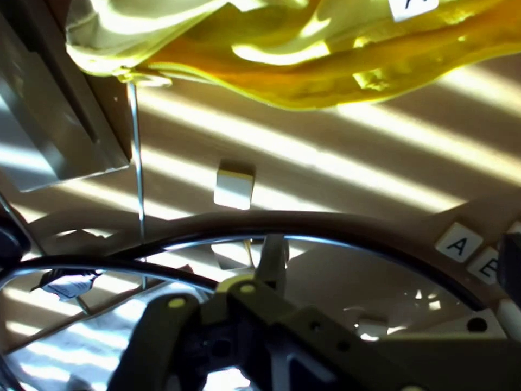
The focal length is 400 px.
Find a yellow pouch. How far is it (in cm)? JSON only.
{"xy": [305, 65], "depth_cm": 17.0}
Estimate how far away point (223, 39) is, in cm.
16.1
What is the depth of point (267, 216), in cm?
21.7
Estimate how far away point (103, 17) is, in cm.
13.9
